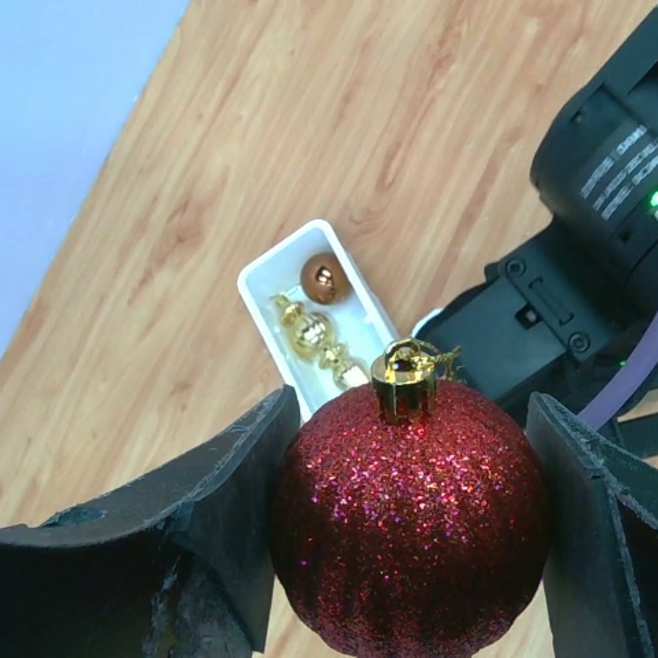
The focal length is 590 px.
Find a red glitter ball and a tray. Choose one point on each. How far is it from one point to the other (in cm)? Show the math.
Red glitter ball: at (413, 517), depth ~ 9.8 cm
Tray: at (267, 291), depth ~ 54.1 cm
Difference across the image ~ 15.3 cm
Depth difference = 54.1 - 9.8 = 44.3 cm
Total distance = sqrt(difference across the image**2 + depth difference**2) = sqrt(15.3**2 + 44.3**2) = 46.9 cm
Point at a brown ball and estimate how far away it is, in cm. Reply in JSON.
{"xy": [324, 278], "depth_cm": 52.2}
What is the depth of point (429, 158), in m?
0.563
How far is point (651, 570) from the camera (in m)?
0.069
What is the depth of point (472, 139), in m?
0.554
